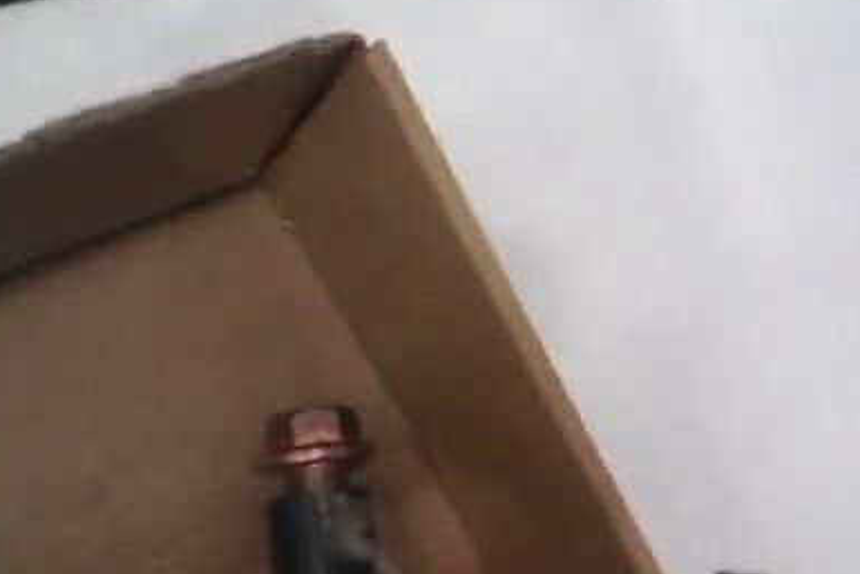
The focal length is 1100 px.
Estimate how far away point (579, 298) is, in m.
0.257
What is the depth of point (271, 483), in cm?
21.9
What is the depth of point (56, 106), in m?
0.217
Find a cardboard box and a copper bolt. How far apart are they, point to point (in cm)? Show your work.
Cardboard box: pixel (77, 318), depth ≈ 21.1 cm
Copper bolt: pixel (313, 441), depth ≈ 21.1 cm
Gap in the image plane ≈ 5.1 cm
Depth gap = 21.1 − 21.1 = 0.0 cm
Total distance = √(gap in the image plane² + depth gap²) = √(5.1² + 0.0²) = 5.1 cm
